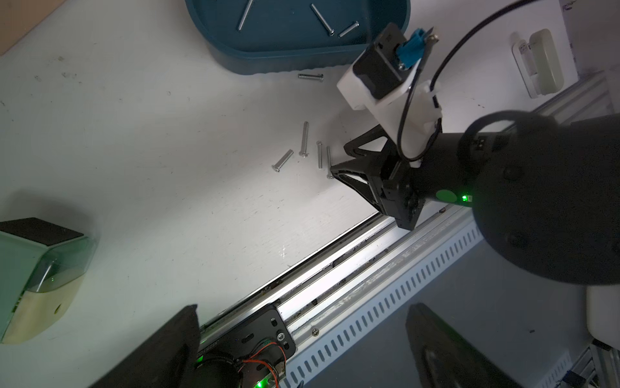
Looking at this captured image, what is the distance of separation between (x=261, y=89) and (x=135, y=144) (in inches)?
6.02

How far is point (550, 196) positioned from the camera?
91 mm

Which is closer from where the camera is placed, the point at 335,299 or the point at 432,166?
the point at 432,166

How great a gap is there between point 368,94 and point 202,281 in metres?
0.26

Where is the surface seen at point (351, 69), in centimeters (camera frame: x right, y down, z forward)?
(3.4, -8.5, 16.3)

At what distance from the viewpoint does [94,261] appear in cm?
22.9

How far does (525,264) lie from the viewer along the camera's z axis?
0.325 ft

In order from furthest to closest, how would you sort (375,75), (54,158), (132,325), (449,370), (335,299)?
(335,299) → (132,325) → (54,158) → (375,75) → (449,370)

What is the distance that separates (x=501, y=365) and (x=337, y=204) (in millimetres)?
444

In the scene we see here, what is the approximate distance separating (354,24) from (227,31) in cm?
17.2

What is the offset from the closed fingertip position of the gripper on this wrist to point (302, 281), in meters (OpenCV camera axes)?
(-0.005, 0.064, 0.200)

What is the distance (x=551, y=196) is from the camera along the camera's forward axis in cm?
9.1

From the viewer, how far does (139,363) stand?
6.4 centimetres

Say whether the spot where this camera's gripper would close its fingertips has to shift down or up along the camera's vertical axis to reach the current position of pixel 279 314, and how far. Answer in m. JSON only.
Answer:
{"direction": "down", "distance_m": 0.098}

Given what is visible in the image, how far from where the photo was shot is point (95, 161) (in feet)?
0.74

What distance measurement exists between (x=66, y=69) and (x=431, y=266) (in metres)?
0.52

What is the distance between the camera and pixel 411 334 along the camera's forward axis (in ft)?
0.31

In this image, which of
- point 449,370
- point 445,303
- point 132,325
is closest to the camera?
point 449,370

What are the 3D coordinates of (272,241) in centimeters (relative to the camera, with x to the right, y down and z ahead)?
(-4.4, 6.1, 28.2)

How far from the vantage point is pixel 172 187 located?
0.814 ft

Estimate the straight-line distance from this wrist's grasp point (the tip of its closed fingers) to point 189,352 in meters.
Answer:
0.05

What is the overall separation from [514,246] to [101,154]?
34.3 cm

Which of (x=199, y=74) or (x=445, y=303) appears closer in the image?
(x=199, y=74)

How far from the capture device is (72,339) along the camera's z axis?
0.737ft

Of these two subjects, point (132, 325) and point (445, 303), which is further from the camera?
point (445, 303)

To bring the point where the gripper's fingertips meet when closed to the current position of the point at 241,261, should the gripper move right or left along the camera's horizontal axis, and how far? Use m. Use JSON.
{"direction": "left", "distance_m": 0.082}

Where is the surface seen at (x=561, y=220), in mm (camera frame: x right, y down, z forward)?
(105, 11, 89)
